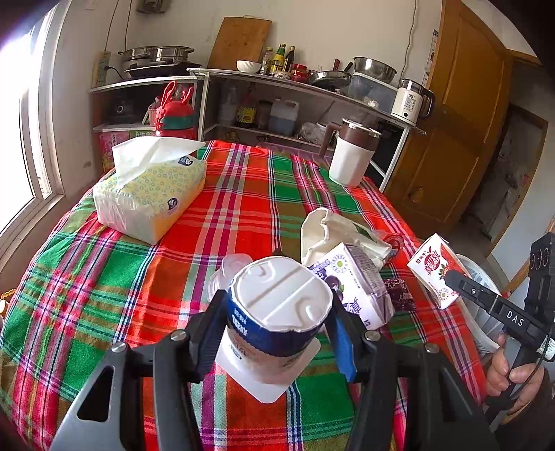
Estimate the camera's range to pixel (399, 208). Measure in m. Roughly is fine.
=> 1.25 meters
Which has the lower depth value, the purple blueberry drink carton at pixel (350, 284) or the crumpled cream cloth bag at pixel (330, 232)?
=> the purple blueberry drink carton
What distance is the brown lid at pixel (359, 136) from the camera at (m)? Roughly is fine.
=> 0.36 meters
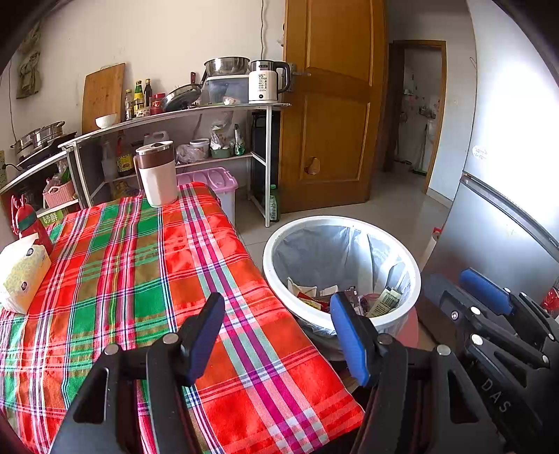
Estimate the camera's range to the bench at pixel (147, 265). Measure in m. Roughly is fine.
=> 0.27 meters
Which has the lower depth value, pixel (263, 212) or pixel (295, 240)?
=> pixel (295, 240)
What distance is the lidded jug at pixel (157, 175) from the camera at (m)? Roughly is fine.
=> 0.38 meters
